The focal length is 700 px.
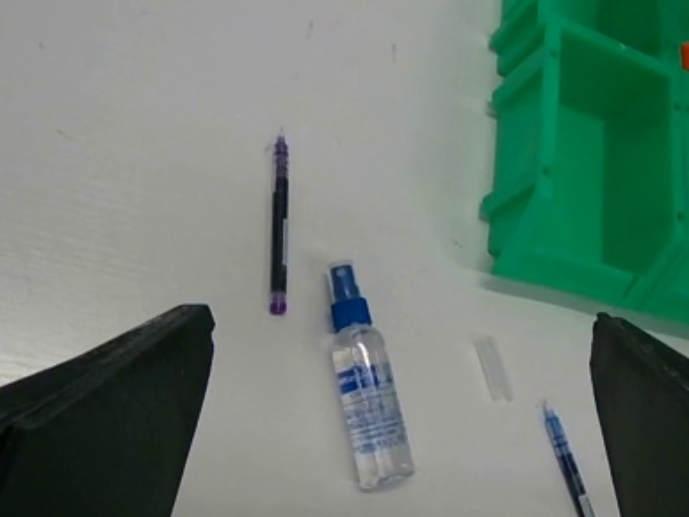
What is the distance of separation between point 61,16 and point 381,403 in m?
0.297

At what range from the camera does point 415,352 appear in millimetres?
445

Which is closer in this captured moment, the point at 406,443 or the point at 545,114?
the point at 406,443

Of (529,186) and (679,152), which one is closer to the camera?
(529,186)

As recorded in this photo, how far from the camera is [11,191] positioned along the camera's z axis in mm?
393

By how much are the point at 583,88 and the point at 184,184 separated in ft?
1.002

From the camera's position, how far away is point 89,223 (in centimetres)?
40.2

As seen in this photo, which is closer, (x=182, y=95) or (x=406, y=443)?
(x=406, y=443)

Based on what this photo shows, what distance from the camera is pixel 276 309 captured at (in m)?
0.418

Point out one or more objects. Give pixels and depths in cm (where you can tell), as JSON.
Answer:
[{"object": "small clear strip", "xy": [490, 368]}, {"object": "blue-capped bottle", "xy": [365, 384], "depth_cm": 40.6}, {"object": "blue pen", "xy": [577, 492], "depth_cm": 44.9}, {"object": "black pen", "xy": [282, 223], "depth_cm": 43.3}, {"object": "tray", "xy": [640, 284], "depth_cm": 46.9}]

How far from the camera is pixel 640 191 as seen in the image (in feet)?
1.624

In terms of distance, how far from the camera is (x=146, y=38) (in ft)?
1.470

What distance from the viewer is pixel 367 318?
417mm

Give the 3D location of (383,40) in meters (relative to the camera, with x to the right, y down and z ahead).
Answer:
(0.029, -0.161, 0.512)

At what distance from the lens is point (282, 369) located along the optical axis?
41.3 centimetres

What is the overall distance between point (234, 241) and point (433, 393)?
0.508ft

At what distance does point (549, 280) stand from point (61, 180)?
0.306 meters

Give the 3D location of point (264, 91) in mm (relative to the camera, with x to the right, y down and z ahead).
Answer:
(-51, -109, 465)
